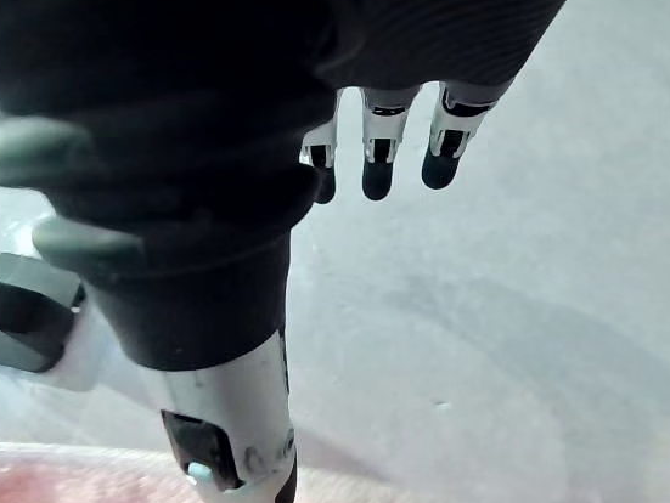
**Question:** I'm checking: the point at 288,129 further than 9.3 cm from the camera?
Options: Yes | No
**Answer:** No

**Question:** Compare the point at 290,478 with the point at 63,462: which one is closer to the camera?
Options: the point at 63,462 | the point at 290,478
**Answer:** the point at 290,478

**Question:** Work out how far the point at 290,478 is from the point at 332,18.
Options: 4.4 cm | 8.8 cm
**Answer:** 8.8 cm

**Question:** Report the depth value at the point at 332,18.
Options: 4.9 cm | 8.3 cm | 13.8 cm
**Answer:** 4.9 cm

